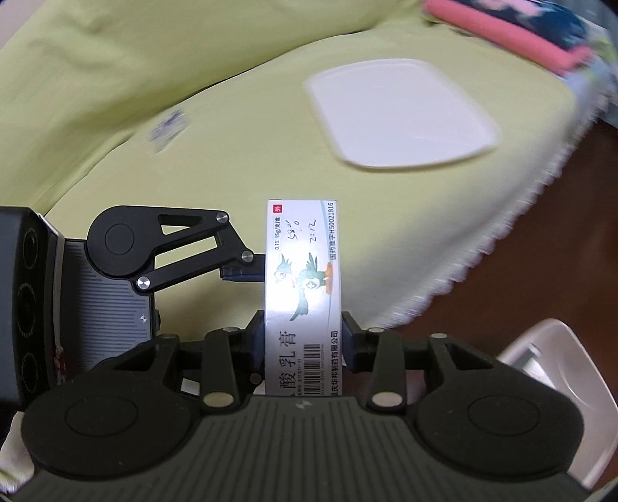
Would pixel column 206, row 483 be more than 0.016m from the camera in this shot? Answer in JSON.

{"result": true}

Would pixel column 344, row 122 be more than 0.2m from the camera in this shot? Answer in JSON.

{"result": true}

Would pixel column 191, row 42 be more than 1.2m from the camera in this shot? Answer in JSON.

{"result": false}

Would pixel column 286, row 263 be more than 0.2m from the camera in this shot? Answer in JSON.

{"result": false}

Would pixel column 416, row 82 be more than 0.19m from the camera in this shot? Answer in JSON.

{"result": true}

